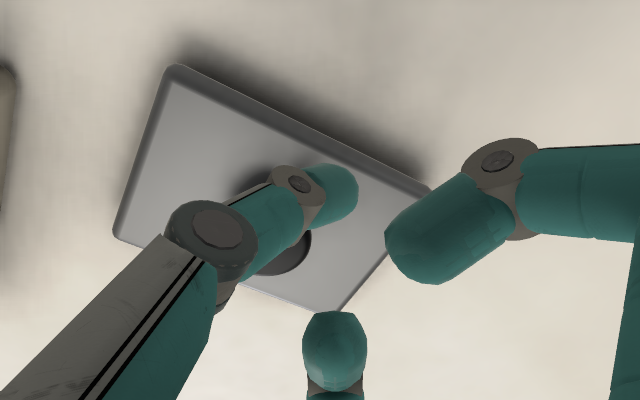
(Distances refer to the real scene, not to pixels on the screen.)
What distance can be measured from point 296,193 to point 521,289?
7.21 inches

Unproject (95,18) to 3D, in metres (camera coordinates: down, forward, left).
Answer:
(-0.072, 0.170, 0.089)

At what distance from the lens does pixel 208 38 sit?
0.174 m

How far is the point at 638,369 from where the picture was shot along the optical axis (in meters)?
0.061

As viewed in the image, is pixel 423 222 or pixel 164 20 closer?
pixel 423 222

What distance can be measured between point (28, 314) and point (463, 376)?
294 mm

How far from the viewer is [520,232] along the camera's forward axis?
0.111m

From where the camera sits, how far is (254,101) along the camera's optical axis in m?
0.176

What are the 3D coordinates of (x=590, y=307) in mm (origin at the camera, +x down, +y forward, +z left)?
(65, 261, -165)

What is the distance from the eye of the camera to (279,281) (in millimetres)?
227

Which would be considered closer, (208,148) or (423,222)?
(423,222)

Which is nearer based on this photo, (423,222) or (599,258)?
(423,222)

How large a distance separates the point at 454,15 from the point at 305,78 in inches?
2.52

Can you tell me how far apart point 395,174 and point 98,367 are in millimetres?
149

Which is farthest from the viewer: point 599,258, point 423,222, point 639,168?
point 599,258

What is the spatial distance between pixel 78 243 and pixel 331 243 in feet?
0.467

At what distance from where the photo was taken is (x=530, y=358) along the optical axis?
0.291 metres

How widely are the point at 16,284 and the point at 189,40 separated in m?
0.192

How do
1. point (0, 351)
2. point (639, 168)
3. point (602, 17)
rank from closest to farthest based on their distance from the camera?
point (639, 168), point (602, 17), point (0, 351)

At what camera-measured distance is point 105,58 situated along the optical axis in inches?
7.06

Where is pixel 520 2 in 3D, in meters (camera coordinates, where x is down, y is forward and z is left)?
(-0.076, 0.164, -0.077)

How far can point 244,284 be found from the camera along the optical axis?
22.9cm

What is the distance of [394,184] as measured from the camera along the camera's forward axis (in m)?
0.192
